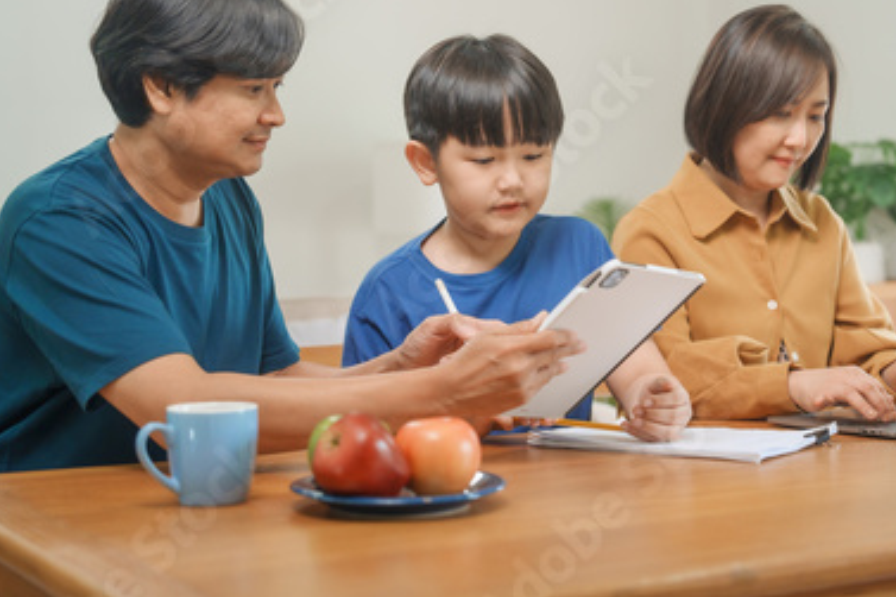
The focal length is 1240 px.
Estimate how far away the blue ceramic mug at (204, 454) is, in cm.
118.2
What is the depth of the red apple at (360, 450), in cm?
112.2
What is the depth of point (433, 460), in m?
1.146
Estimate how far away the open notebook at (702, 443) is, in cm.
155.1
